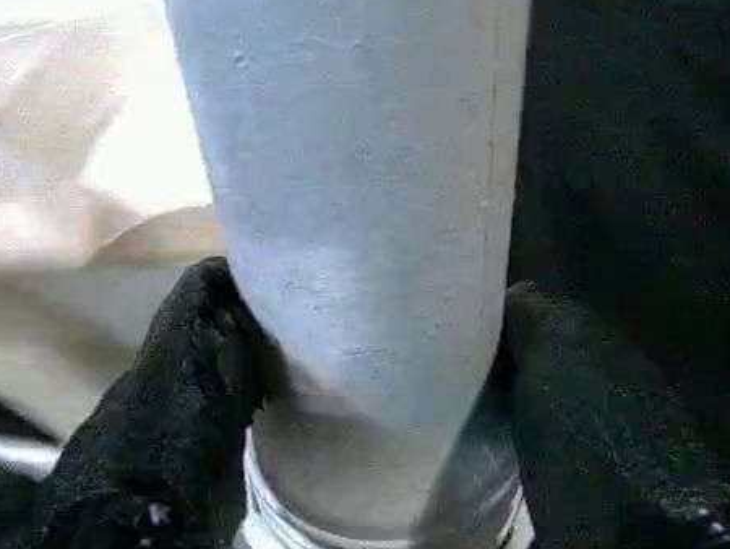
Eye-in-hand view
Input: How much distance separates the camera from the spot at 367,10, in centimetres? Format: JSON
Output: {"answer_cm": 6}
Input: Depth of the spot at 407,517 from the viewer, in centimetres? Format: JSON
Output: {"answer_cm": 10}
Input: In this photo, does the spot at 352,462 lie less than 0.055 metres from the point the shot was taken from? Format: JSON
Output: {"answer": false}
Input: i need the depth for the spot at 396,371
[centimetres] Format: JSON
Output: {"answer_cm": 8}
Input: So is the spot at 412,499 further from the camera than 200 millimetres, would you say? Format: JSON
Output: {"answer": false}
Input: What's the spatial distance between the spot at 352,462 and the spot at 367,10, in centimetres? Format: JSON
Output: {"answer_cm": 6}
